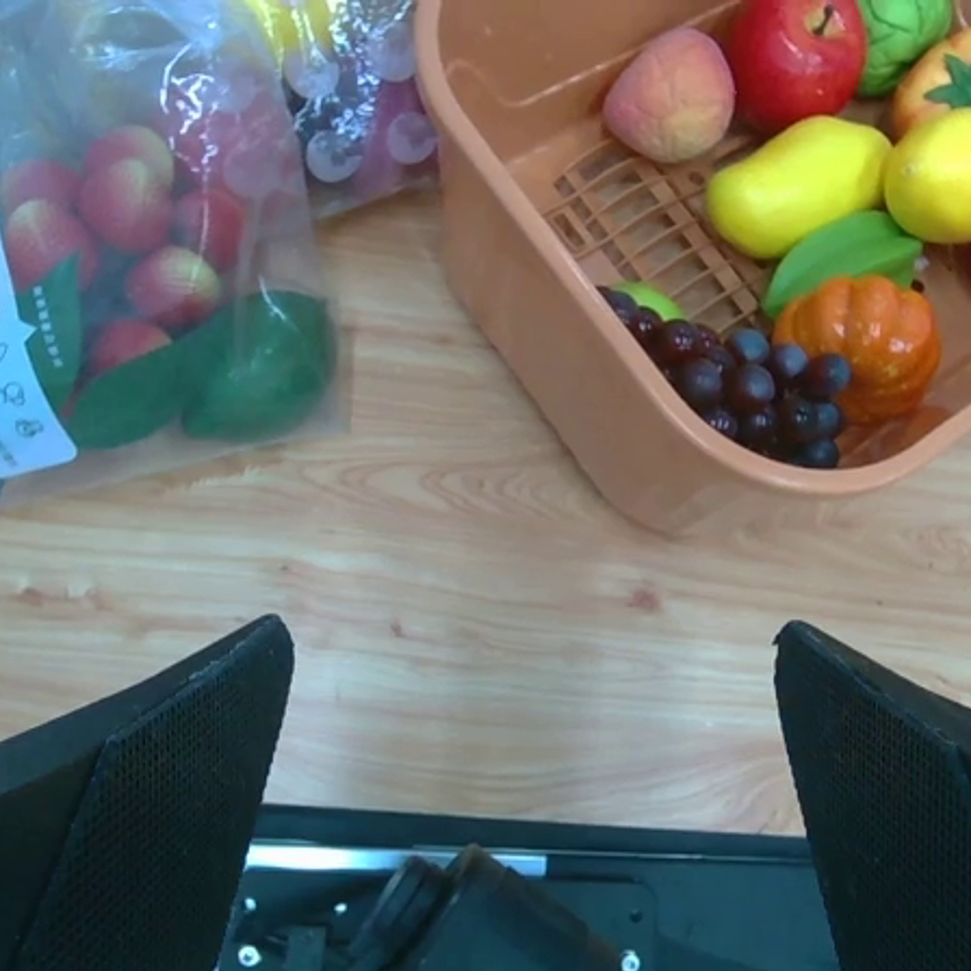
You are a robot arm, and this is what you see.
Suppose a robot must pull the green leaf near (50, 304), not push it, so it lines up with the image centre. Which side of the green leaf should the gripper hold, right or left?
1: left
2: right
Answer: 2
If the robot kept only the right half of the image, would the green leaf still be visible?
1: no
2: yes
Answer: 1
